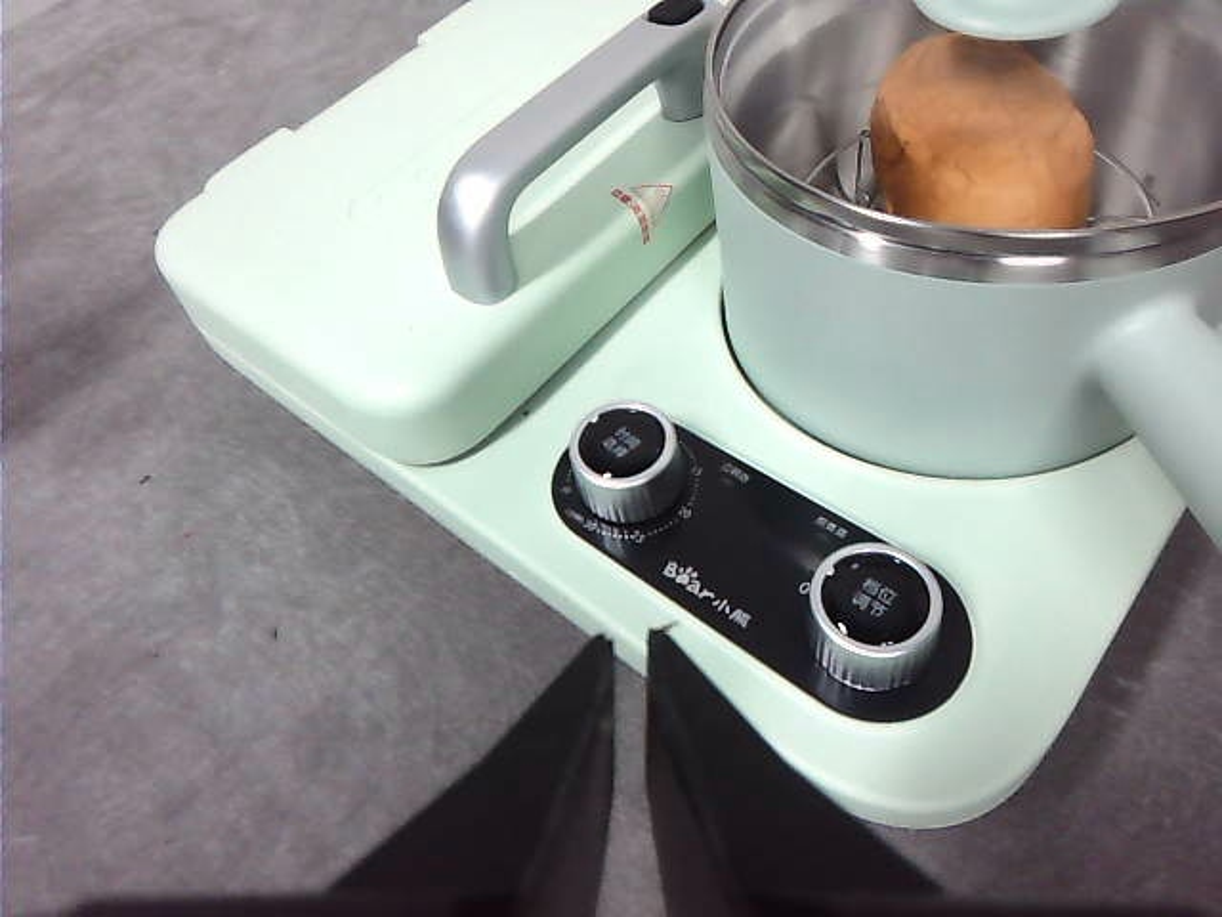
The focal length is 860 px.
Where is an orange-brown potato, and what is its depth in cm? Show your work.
Location: (978, 136)
Edge pixels: (872, 124), (1093, 139)
Apparent size = √((1093 - 872)² + (139 - 124)²) = 222 px
Real size ≈ 5.6 cm
Depth = focal length × real size / apparent size = 860 × 5.6 / 222 = 21.7 cm
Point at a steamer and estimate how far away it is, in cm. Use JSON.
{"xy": [917, 362], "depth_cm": 22.3}
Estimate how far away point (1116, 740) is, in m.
0.26
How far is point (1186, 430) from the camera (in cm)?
19.3
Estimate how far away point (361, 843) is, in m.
0.28
